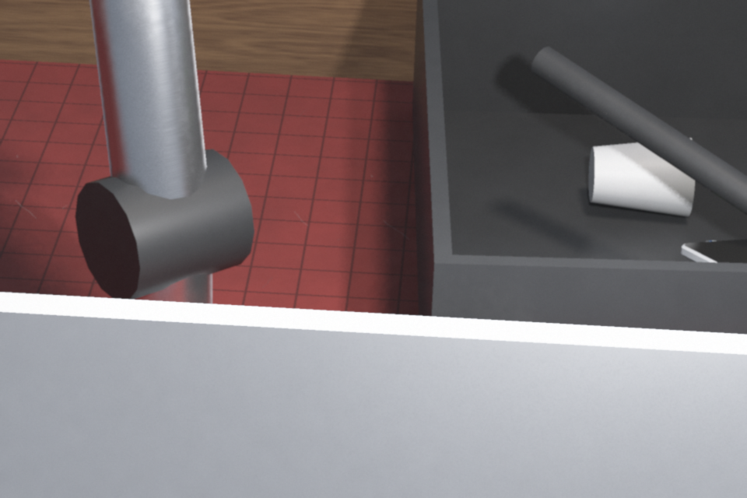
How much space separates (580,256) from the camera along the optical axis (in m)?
1.888

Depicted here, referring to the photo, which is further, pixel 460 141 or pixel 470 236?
pixel 460 141

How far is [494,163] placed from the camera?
6.670 feet

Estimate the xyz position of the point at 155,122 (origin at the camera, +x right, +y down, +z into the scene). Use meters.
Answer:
(-0.148, -0.086, 1.553)

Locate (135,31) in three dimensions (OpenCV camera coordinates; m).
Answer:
(-0.159, -0.146, 1.530)

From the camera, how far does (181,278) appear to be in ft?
5.248

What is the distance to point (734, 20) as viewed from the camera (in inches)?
81.89

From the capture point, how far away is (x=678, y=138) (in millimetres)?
1754

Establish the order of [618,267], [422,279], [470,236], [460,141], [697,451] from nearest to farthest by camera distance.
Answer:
[697,451]
[618,267]
[422,279]
[470,236]
[460,141]

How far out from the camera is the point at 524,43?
6.861ft

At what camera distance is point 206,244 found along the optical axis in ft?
5.209

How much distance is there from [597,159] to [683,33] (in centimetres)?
22.3

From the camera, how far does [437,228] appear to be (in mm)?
1572

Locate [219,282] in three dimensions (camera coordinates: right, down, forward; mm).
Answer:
(-124, 27, 1838)

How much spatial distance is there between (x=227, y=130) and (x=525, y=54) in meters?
0.282

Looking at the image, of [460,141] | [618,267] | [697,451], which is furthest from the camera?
[460,141]

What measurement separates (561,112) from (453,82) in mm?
106

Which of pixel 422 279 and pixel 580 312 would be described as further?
pixel 422 279

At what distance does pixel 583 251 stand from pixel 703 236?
10.9cm

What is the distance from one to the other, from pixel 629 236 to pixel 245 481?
2.338 feet

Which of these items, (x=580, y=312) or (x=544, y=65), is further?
(x=544, y=65)

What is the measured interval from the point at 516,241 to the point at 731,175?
24.0 cm

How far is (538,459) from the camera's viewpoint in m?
1.265
